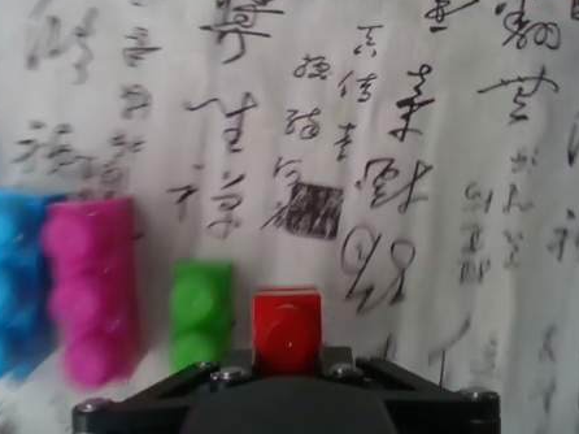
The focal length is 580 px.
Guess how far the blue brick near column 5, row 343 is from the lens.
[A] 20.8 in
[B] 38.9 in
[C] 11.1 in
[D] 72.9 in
C
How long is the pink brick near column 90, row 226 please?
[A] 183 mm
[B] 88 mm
B
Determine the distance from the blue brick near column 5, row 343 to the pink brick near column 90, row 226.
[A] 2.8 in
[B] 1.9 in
A
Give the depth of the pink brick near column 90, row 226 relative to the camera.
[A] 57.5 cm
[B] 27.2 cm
B
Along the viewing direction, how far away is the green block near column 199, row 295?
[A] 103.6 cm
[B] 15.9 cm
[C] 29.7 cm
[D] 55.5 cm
C
